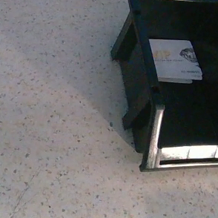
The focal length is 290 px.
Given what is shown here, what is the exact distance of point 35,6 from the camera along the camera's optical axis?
36.3cm

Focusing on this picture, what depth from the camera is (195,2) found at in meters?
0.329

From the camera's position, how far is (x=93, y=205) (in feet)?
0.890

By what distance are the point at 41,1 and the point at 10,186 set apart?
24.2cm

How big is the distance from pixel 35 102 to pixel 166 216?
17.3 cm

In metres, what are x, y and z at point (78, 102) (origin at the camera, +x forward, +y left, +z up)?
(0.317, 0.034, 0.008)

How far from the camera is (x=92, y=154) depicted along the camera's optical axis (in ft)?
0.962

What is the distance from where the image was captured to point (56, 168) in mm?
276

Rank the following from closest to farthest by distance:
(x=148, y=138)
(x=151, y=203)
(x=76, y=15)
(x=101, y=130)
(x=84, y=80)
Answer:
(x=148, y=138)
(x=151, y=203)
(x=101, y=130)
(x=84, y=80)
(x=76, y=15)

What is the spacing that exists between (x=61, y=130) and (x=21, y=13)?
0.543 feet

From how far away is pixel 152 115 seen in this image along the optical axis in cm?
24.7

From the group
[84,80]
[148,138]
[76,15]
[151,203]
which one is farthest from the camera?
[76,15]

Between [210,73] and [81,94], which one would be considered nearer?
[81,94]

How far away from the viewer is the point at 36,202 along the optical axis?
0.257 meters

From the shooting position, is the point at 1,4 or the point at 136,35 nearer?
the point at 136,35

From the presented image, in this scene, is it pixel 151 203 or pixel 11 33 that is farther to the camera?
pixel 11 33

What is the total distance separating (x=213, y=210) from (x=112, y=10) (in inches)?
10.70

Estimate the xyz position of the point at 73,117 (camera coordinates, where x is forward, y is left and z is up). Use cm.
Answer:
(30.6, 3.8, -0.9)

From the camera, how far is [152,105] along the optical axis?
0.247 meters

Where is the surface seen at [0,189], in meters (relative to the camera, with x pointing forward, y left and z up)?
(0.253, 0.098, -0.073)

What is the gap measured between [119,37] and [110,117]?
90 mm

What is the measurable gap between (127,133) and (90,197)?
0.079m

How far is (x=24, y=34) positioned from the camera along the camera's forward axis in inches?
13.29
